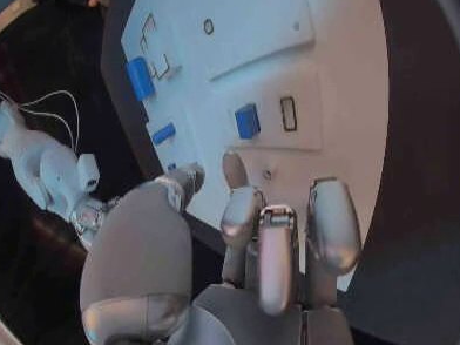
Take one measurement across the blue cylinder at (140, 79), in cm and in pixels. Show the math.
Actual span ≈ 6.0 cm
Edges: (134, 58), (146, 98)
Apparent span = sqrt((146 - 134)^2 + (98 - 58)^2) = 42 px
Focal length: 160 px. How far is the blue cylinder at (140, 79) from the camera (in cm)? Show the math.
Depth = focal length * actual span / apparent span = 160 * 6.0 / 42 = 22.9 cm
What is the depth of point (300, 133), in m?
0.117
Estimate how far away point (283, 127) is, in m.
0.125
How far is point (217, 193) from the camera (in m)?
0.269
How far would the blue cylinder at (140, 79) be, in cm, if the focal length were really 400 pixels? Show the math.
Depth = focal length * actual span / apparent span = 400 * 6.0 / 42 = 57.1 cm
